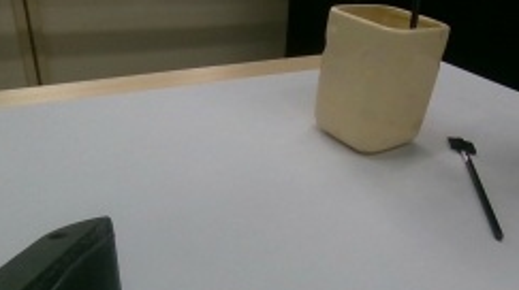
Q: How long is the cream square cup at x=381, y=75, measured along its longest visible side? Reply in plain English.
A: close to 13.9 centimeters
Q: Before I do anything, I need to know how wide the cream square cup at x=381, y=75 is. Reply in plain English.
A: 9.9 centimeters, roughly.
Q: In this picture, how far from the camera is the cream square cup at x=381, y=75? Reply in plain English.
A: The camera is 37.1 centimeters from the cream square cup at x=381, y=75.
